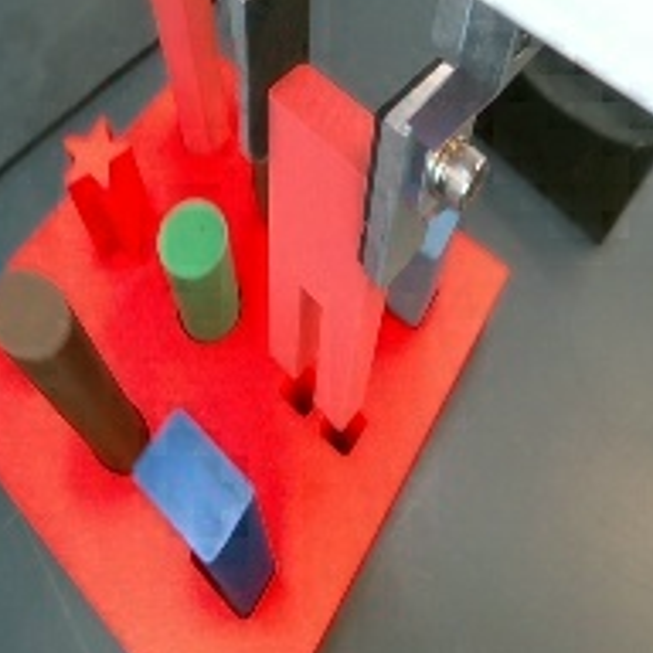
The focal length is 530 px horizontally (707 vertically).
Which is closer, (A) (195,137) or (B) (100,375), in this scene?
(B) (100,375)

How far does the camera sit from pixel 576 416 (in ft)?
1.062

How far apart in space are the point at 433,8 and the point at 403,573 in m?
0.340

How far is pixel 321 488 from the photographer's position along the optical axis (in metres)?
0.255

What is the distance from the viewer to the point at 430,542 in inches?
11.67

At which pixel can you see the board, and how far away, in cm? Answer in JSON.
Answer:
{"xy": [192, 607], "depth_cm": 23.6}

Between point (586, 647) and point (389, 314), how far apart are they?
0.525 ft

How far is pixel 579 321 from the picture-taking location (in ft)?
1.135

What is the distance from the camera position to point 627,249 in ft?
1.197

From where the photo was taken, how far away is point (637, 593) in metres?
0.291

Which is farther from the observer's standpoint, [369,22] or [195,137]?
[369,22]

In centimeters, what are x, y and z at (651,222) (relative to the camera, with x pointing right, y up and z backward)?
(22.1, 5.3, -37.3)

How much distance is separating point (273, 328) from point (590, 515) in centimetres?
20.2

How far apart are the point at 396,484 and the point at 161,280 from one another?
5.88 inches

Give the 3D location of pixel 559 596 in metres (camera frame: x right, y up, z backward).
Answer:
(0.121, -0.106, -0.289)

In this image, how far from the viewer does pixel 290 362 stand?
0.745ft

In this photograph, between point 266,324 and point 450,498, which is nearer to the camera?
point 266,324

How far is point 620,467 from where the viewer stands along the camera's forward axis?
314 mm

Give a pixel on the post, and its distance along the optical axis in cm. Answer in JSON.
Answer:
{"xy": [324, 226], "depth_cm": 15.9}
